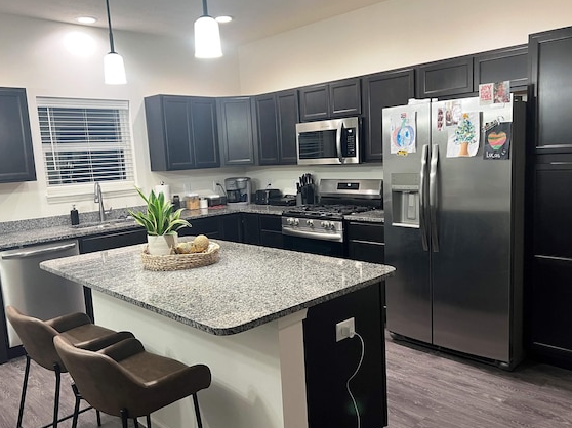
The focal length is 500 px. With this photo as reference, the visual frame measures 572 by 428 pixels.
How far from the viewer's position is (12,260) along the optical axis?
3.73m

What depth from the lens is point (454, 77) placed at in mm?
3736

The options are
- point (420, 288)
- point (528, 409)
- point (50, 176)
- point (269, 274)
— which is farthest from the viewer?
point (50, 176)

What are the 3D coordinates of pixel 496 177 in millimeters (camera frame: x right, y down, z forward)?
(1294, -223, 3066)

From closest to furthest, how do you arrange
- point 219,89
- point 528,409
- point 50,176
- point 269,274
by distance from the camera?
point 269,274 < point 528,409 < point 50,176 < point 219,89

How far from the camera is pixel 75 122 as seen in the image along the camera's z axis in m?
4.75

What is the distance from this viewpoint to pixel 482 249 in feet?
10.5

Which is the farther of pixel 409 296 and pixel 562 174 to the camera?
pixel 409 296

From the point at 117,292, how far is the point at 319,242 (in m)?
2.54

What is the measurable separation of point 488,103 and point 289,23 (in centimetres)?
261

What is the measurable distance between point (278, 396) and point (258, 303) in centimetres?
38

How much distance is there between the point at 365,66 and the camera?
471 centimetres

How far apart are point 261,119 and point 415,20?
1839 millimetres

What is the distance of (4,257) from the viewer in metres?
3.71

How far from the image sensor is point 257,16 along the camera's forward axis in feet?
15.3

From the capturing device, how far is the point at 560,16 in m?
3.46

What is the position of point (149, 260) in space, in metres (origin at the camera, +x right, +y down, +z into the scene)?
(-0.70, 0.24, 2.54)

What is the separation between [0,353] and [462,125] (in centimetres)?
372

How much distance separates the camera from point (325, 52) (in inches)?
198

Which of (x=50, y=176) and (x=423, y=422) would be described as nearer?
(x=423, y=422)

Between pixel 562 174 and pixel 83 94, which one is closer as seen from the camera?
pixel 562 174

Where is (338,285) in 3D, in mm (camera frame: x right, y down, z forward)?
(217, 294, 2044)

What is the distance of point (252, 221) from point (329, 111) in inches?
54.1
